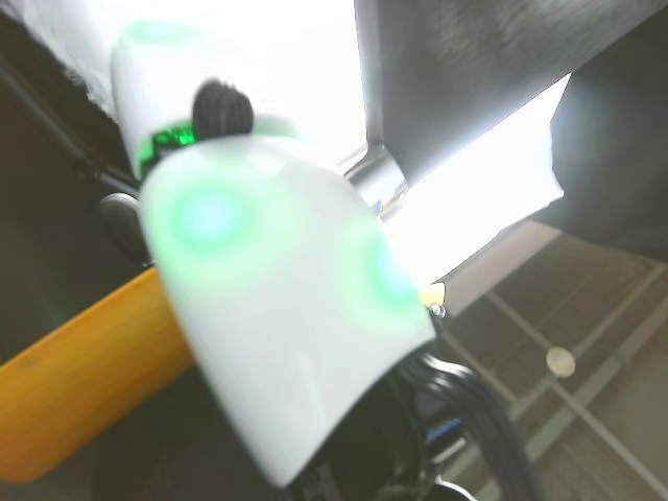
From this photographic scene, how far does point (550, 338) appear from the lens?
2.386 metres

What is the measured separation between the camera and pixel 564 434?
7.005 ft

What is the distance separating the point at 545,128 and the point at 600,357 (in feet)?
7.699

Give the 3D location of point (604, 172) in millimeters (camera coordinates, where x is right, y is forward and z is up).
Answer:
(620, 810, 260)

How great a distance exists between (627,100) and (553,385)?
205.9 centimetres

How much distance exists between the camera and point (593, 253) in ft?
8.861

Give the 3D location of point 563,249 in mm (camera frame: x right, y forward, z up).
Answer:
(1710, 2701, 242)

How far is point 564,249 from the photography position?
106.39 inches

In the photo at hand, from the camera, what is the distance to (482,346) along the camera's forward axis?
238.2cm

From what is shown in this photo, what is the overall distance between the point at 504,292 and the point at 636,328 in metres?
0.989

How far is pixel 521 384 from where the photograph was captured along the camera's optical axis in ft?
7.404

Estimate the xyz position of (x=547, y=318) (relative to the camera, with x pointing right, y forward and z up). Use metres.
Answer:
(1.434, 2.451, -0.276)

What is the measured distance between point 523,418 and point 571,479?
0.427 m

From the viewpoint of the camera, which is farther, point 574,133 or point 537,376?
point 537,376

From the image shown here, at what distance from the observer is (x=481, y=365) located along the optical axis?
7.631 feet

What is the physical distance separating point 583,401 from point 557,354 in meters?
0.344

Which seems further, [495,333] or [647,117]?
[495,333]

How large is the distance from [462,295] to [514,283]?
0.660 meters

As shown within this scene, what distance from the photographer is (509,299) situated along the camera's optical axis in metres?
2.520

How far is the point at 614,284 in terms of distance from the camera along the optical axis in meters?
2.588
